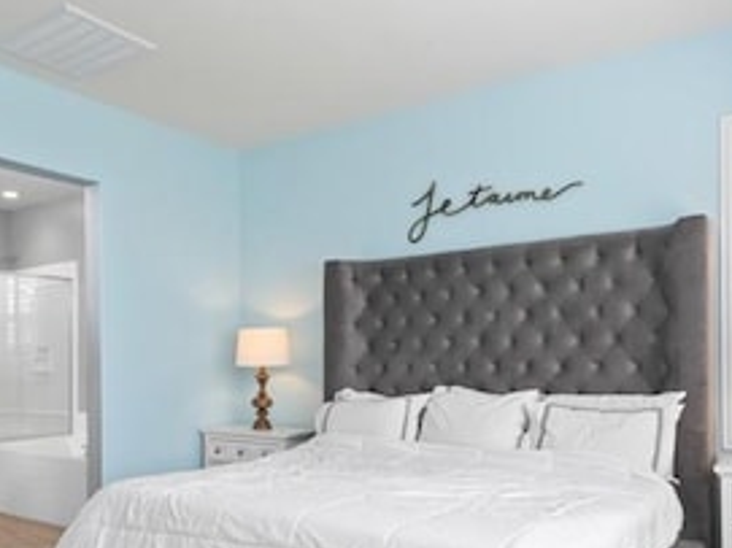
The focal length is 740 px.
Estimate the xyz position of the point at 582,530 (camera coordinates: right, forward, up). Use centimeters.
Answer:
(61, 224, -76)

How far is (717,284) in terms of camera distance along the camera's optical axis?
3808mm

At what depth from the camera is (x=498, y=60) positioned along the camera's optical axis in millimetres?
4143

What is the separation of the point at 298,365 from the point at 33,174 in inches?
83.0

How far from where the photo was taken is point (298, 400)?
4.94m

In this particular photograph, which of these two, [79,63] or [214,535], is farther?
[79,63]

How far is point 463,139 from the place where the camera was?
179 inches

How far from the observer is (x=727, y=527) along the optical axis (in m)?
3.21

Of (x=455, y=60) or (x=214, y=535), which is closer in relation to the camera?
(x=214, y=535)

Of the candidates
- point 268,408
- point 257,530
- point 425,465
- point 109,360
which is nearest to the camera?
point 257,530

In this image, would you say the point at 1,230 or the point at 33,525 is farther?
the point at 1,230

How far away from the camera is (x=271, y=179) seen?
523cm

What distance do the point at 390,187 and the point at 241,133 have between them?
3.53ft

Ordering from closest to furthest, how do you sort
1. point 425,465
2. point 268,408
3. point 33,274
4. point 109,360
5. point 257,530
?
point 257,530 < point 425,465 < point 109,360 < point 268,408 < point 33,274

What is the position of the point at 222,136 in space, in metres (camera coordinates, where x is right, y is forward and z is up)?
(-1.00, 5.04, 0.91)

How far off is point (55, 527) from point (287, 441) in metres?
1.75

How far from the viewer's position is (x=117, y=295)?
166 inches

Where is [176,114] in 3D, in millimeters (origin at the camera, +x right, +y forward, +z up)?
(-1189, 4562, 970)

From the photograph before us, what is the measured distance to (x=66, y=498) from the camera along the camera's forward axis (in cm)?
449

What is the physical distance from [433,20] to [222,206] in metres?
2.12

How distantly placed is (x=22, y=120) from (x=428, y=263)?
2365mm

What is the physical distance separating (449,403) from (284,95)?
1975 mm

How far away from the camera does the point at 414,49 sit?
12.9 feet
